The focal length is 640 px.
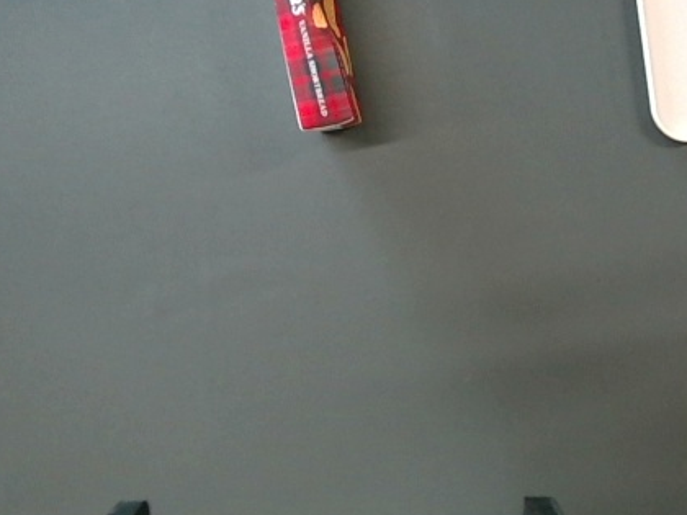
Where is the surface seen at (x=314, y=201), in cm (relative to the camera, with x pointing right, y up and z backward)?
(-2.6, 5.0, -59.1)

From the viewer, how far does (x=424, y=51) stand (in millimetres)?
560

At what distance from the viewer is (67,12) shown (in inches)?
23.01

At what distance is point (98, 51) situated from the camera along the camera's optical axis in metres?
0.588

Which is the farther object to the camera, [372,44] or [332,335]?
[332,335]

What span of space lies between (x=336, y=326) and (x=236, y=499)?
0.713 ft

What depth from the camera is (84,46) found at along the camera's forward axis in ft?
1.929

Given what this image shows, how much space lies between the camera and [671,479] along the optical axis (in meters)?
0.602

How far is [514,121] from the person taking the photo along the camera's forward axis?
1.841 ft

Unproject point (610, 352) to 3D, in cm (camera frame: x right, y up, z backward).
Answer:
(25.5, -9.0, -58.6)

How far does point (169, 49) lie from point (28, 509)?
0.497 meters

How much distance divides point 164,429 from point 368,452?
0.686 ft

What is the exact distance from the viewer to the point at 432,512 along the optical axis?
0.632 m

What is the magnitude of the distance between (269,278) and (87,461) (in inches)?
11.02

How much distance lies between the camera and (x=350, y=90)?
52.7 centimetres

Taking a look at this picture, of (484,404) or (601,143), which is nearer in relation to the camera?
(601,143)

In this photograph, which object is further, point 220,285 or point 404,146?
point 220,285

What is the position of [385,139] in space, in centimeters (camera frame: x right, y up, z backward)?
(3.8, 10.5, -57.5)

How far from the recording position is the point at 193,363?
62.9 cm

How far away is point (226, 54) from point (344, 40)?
0.350 feet

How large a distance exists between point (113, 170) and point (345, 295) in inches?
9.58
